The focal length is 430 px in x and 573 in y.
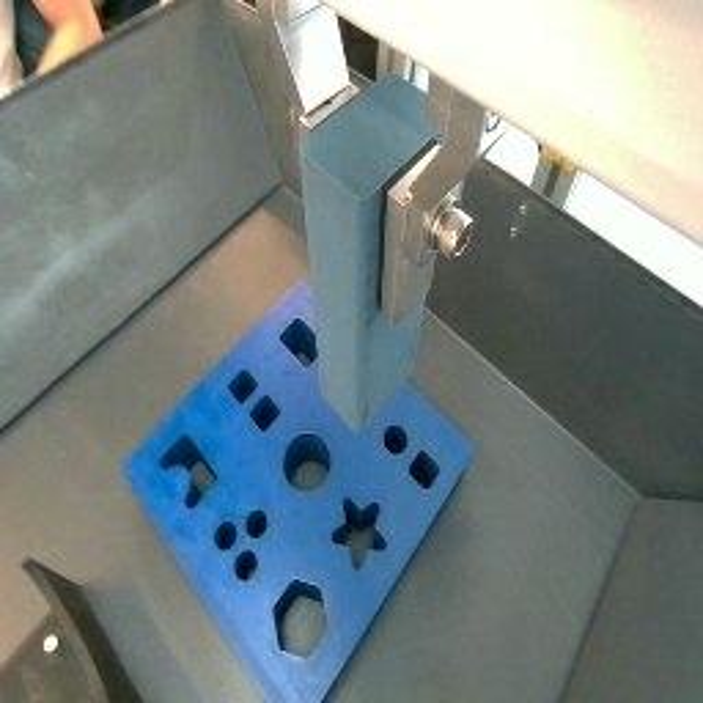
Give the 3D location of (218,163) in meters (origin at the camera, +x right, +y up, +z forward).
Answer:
(-0.163, 0.184, 0.556)

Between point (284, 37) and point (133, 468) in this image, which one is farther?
point (133, 468)

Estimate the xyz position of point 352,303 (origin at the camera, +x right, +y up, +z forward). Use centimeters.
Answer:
(0.3, 1.2, 14.1)

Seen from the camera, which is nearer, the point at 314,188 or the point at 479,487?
the point at 314,188

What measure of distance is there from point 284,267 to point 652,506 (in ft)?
1.431

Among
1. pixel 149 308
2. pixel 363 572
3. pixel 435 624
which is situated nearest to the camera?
pixel 363 572

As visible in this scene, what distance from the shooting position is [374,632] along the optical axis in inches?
14.57

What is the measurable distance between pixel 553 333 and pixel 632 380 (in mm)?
73

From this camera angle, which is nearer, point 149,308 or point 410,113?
point 410,113

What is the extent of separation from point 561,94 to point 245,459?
356 mm

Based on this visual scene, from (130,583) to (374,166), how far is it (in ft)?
1.280

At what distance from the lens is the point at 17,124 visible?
44.3 cm

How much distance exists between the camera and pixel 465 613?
1.234 feet

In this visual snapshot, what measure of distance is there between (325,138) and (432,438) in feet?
0.998

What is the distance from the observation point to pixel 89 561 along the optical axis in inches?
15.51

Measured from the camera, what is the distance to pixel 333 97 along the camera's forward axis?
0.127 meters

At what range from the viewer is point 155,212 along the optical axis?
51.9 cm

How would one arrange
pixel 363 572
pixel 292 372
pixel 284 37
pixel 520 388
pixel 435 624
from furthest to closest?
pixel 520 388
pixel 292 372
pixel 435 624
pixel 363 572
pixel 284 37

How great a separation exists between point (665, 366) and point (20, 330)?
62.3cm

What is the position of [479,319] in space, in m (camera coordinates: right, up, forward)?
(0.149, 0.026, 0.472)

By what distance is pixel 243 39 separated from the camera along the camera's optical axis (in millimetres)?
542

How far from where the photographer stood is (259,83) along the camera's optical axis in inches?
21.88

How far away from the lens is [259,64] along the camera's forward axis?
0.540m
